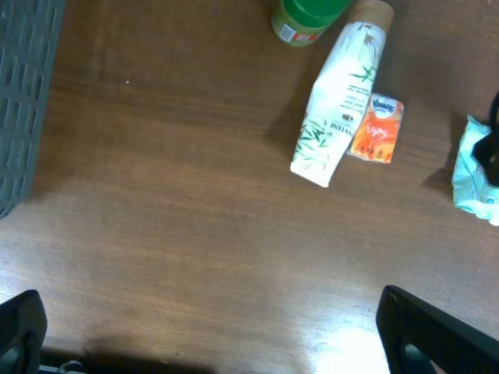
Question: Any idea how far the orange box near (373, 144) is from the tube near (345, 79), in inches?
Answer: about 3 in

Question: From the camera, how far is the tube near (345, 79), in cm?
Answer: about 39 cm

